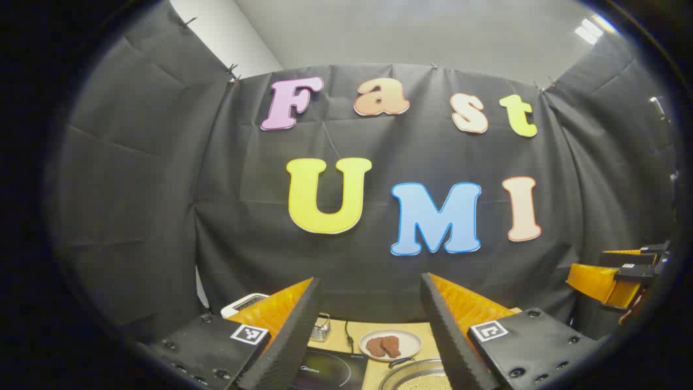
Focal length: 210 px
Query: How much distance lies between the surface at (494,151) and the surface at (388,295), point to point, in inches?
Result: 32.9
Query: Please estimate how far the surface at (330,88) lies from the surface at (449,98). I need it in inches.
Result: 23.8
Query: Report the depth value at the surface at (444,162). I need it in inches.
Result: 30.4
Query: Give an estimate of the distance between the surface at (239,94) and the surface at (266,125). I need it in inches.
Result: 16.3
Query: Given 50 inches, is the surface at (388,295) nearer the camera than that? Reply YES or NO.
Result: YES
Query: Which one is less deep in the scene, the surface at (494,151) or the surface at (239,94)?
Result: surface at (494,151)
Query: Can you tell how far the surface at (266,125) is from the camera, in inches?
Result: 38.3
